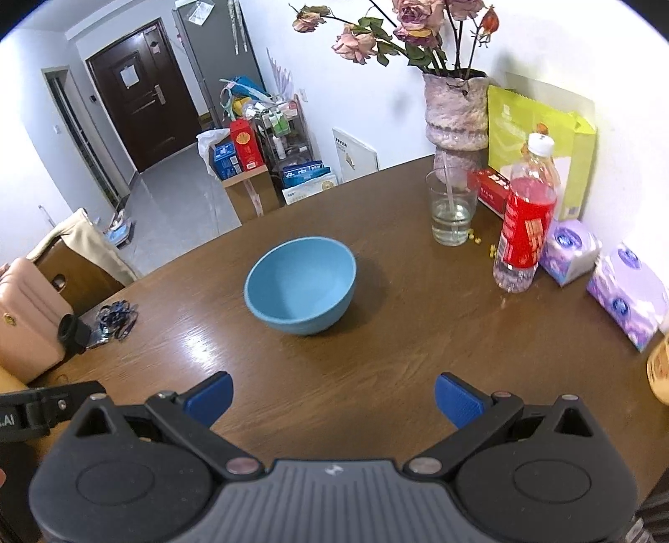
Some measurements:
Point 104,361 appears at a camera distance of 19 inches.
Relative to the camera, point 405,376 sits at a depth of 15 inches.
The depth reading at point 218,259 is 24 inches.
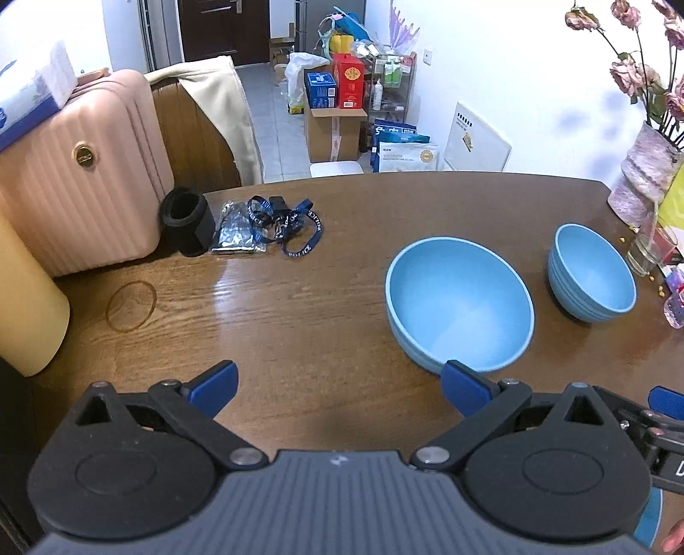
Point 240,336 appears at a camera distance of 13 inches.
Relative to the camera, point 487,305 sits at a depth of 13 inches.
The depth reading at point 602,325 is 14 inches.
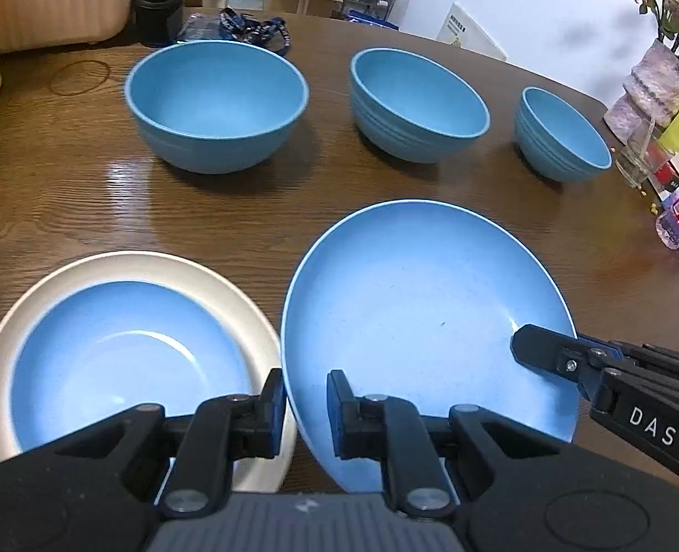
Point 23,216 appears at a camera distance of 11 inches.
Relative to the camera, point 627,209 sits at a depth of 22 inches.
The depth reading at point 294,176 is 15 inches.
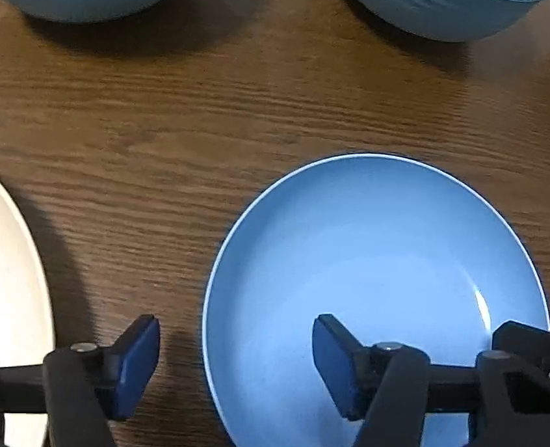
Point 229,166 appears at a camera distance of 9 inches.
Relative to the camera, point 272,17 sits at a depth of 11 inches.
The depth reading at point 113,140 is 9 inches.
